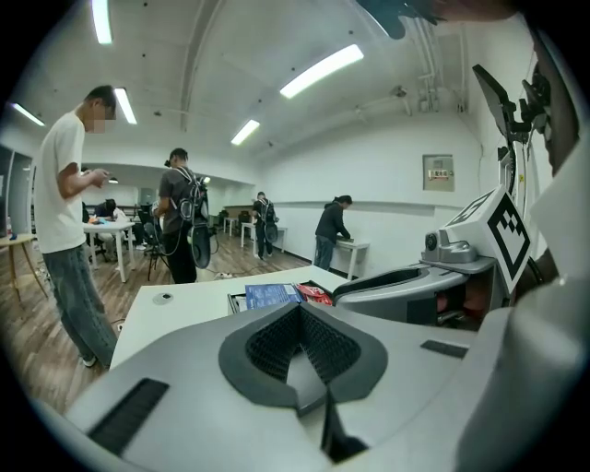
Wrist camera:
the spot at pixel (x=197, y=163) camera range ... 3.28 m
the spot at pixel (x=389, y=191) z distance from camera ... 1.90 m
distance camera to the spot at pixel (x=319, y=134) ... 2.81 m
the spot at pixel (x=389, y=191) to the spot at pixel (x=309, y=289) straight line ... 2.26 m
